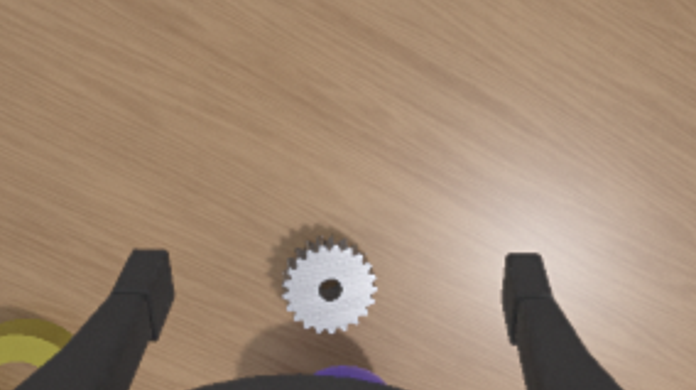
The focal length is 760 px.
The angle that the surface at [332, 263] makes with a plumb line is 87°.
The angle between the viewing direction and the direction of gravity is 16°.
